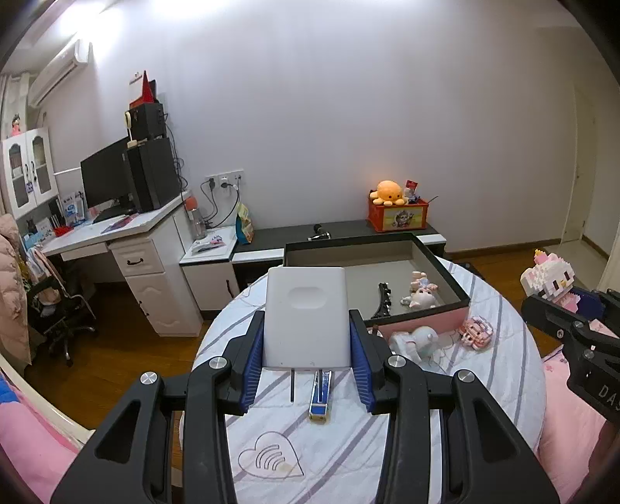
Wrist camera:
closer to camera (the black strip vs the flat white charger block):
The flat white charger block.
the round striped table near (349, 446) distance from the flat white charger block near (306, 318):
20.1 centimeters.
the flat white charger block width (real):
3.8 centimeters.
more distant: the pale blue figurine or the round striped table:
The pale blue figurine.
distance camera to the desk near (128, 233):
87.8 centimeters.
